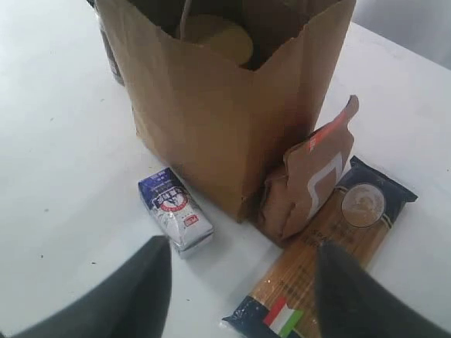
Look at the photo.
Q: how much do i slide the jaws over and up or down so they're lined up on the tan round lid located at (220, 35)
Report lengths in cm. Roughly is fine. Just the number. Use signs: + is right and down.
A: [-3, -6]
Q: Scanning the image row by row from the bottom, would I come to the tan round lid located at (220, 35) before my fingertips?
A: no
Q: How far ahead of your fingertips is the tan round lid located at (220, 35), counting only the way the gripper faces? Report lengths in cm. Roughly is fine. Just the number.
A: 38
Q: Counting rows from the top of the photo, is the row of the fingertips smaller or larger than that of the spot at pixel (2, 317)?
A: smaller
